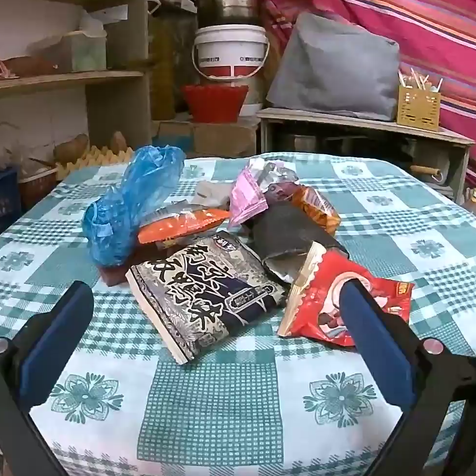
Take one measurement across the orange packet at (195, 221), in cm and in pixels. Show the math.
True size ≈ 8.4 cm
Edges: (138, 234), (229, 214)
Size in pixels = √((229 − 138)² + (234 − 214)²) = 93 px
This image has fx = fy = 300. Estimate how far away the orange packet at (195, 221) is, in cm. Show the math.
Depth = focal length × true size ÷ size in pixels = 300 × 8.4 ÷ 93 = 27.1 cm
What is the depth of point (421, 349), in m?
0.061
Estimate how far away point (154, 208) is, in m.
0.273
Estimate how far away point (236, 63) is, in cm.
106.7
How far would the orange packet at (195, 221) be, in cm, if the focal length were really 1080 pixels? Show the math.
Depth = focal length × true size ÷ size in pixels = 1080 × 8.4 ÷ 93 = 97.5 cm
